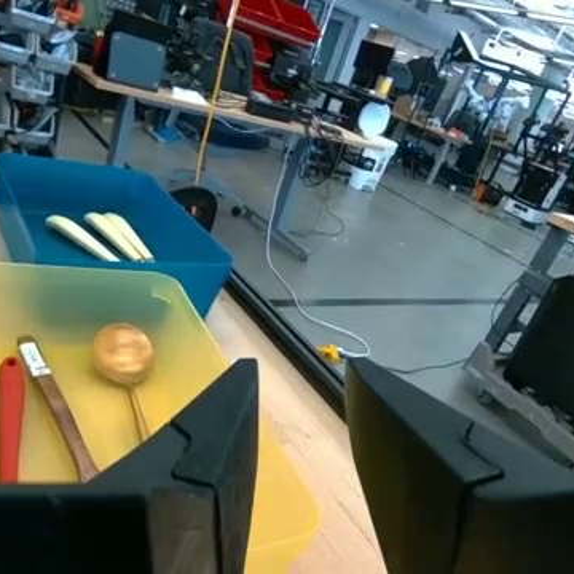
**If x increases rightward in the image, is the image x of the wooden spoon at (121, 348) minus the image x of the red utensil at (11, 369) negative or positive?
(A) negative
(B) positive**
B

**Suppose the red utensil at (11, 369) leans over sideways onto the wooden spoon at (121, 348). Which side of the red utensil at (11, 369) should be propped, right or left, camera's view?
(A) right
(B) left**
A

